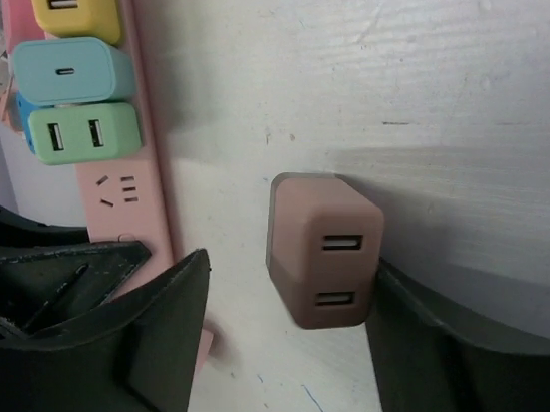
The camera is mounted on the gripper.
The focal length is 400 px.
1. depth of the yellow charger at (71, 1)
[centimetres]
Roughly 16.7 centimetres
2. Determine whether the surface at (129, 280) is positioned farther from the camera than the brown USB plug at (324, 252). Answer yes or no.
Yes
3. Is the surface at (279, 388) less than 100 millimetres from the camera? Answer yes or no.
No
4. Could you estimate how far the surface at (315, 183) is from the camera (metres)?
Roughly 0.133 metres
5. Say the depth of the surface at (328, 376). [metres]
Roughly 0.183 metres
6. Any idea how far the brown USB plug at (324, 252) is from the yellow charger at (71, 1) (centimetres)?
Roughly 15.0 centimetres
